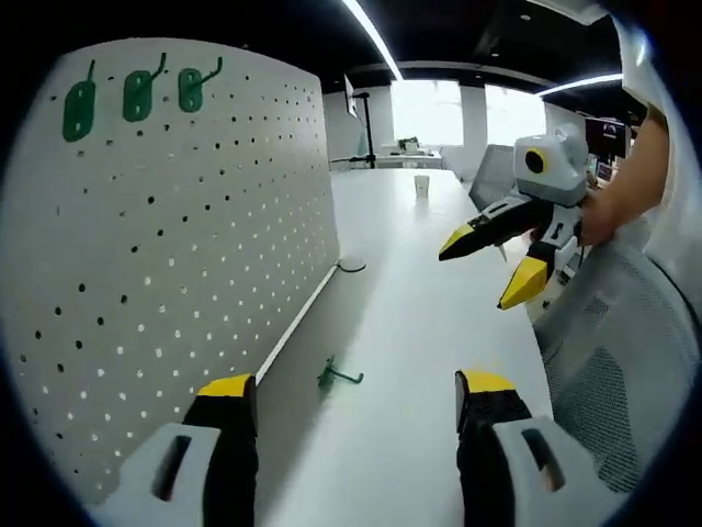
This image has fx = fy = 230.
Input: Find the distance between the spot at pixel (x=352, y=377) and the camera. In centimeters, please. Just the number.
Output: 25.0
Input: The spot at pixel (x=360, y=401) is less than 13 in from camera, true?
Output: yes
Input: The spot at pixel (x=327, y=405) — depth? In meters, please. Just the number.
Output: 0.218
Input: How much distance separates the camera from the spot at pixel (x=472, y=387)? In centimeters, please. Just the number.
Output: 8.3
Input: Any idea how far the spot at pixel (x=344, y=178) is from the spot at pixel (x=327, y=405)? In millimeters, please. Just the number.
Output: 1493
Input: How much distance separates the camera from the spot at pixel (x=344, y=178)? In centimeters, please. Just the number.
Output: 150.2
